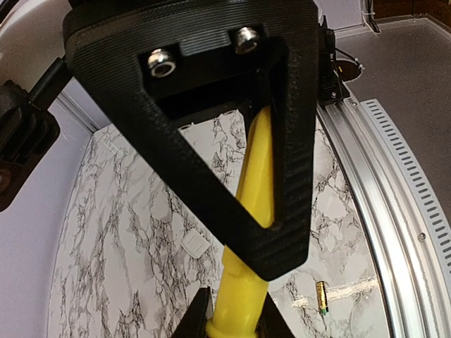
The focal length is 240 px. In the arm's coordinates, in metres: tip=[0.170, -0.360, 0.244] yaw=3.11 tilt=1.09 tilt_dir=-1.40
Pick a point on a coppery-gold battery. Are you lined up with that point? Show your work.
Coppery-gold battery: pixel (323, 306)
Where the gripper would land, going straight down: (297, 312)
Error right in the picture ≈ 0.034 m
Error up in the picture ≈ 0.003 m
Picture right, in the arm's axes = (cos(yaw), sin(yaw)) = (cos(3.11), sin(3.11)) = (-1.000, 0.032)
Picture up, in the arm's axes = (-sin(yaw), cos(yaw)) = (-0.032, -1.000)
Move = error right × picture right + error up × picture up = 0.034 × (-1.000, 0.032) + 0.003 × (-0.032, -1.000) = (-0.034, -0.002) m
Target = tip + move = (0.170, -0.360) + (-0.034, -0.002) = (0.136, -0.362) m
Distance to move = √((-0.034)² + (-0.002)²) = 0.034 m
Lined up (within 0.02 m)? 0.034 ≥ 0.02, so no
